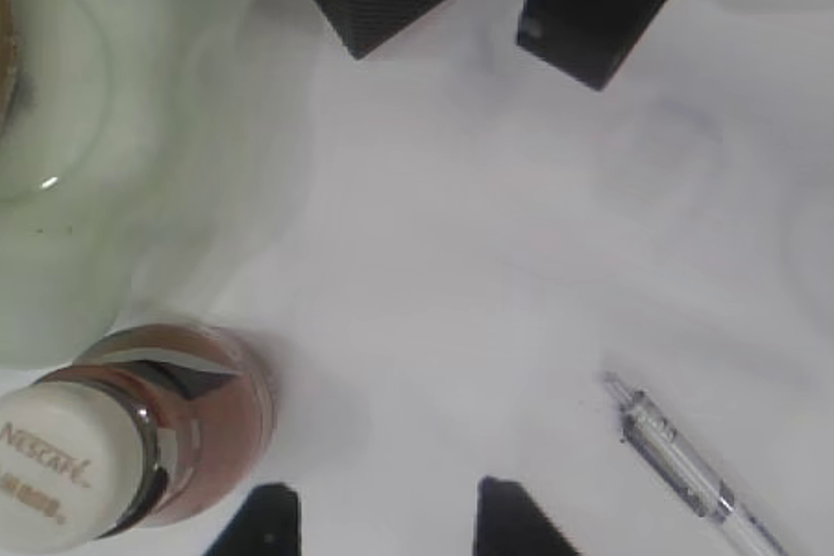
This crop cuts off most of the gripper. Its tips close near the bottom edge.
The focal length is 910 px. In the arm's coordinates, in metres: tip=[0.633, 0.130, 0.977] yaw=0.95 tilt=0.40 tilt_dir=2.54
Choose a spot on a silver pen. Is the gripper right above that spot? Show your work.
Silver pen: at (650, 433)
Where the gripper would land: (379, 414)
Error right in the image ≈ 0.097 m
Error up in the image ≈ -0.005 m
Image right, in the arm's axes = (cos(yaw), sin(yaw)) = (cos(0.95), sin(0.95)) = (0.582, 0.813)
Image up, in the arm's axes = (-sin(yaw), cos(yaw)) = (-0.813, 0.582)
Move = error right × image right + error up × image up = 0.097 × (0.582, 0.813) + (-0.005) × (-0.813, 0.582) = (0.061, 0.076) m
New position = tip + move = (0.633, 0.130) + (0.061, 0.076) = (0.694, 0.206) m
Length of the move = √(0.061² + 0.076²) = 0.097 m
Lined up (within 0.02 m)? 0.097 ≥ 0.02, so no
